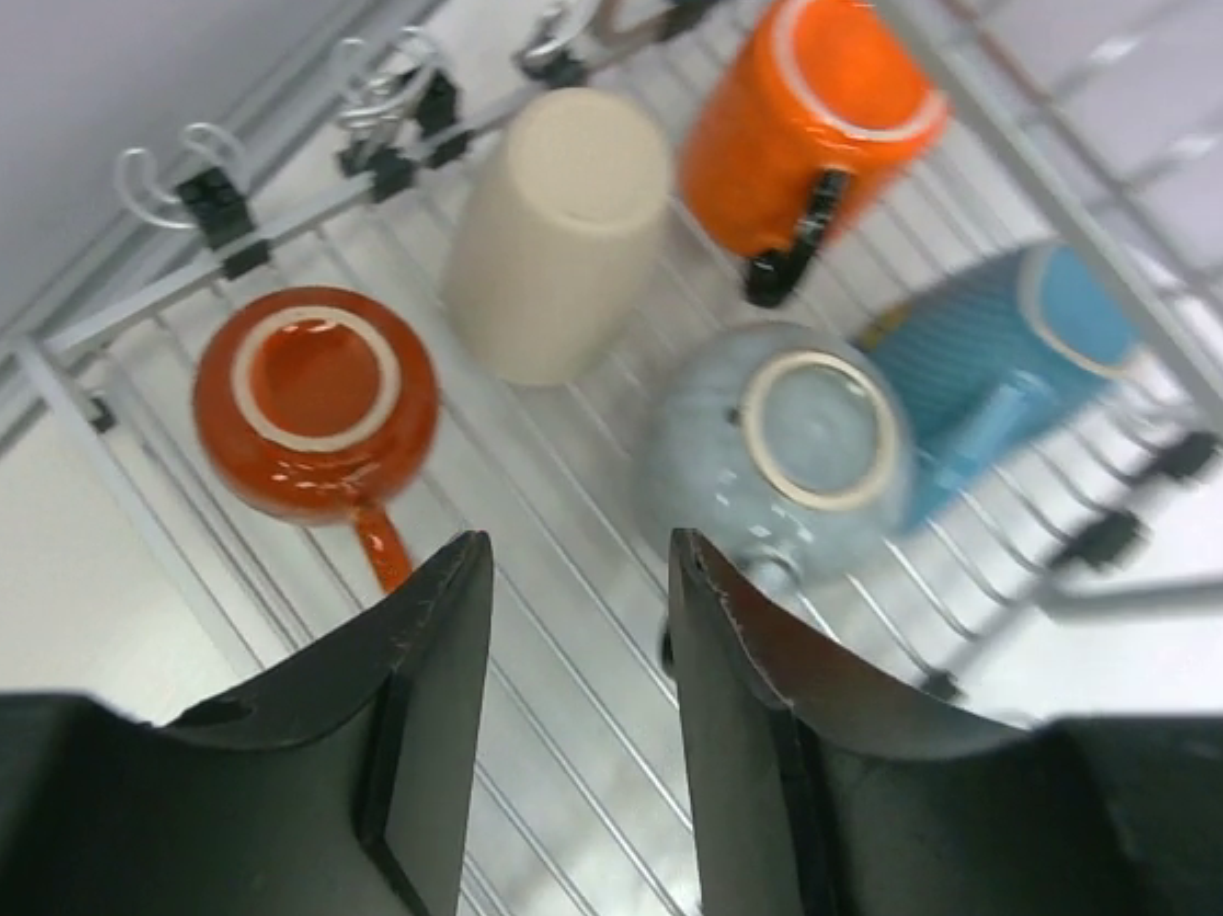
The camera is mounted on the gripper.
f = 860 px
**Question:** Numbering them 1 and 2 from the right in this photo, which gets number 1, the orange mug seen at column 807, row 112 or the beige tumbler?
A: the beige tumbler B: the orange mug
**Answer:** B: the orange mug

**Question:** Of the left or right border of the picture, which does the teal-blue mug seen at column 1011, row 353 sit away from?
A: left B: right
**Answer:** A: left

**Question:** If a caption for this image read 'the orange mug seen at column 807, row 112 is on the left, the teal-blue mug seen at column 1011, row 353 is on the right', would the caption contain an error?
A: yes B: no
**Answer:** B: no

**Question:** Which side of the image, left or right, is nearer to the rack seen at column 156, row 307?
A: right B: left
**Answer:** B: left

